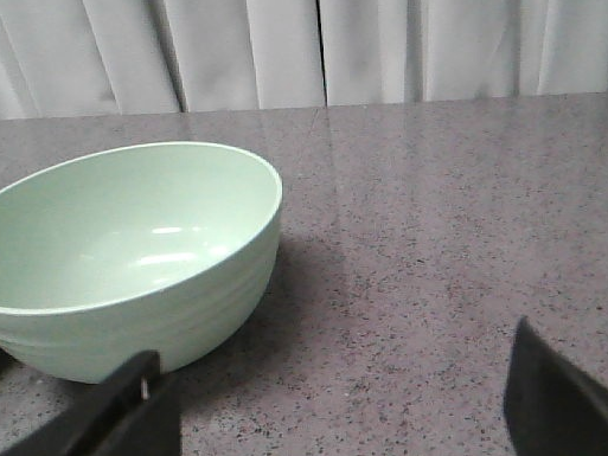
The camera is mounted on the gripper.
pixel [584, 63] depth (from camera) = 694 mm.
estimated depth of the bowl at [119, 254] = 447 mm.
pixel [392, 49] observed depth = 725 mm.
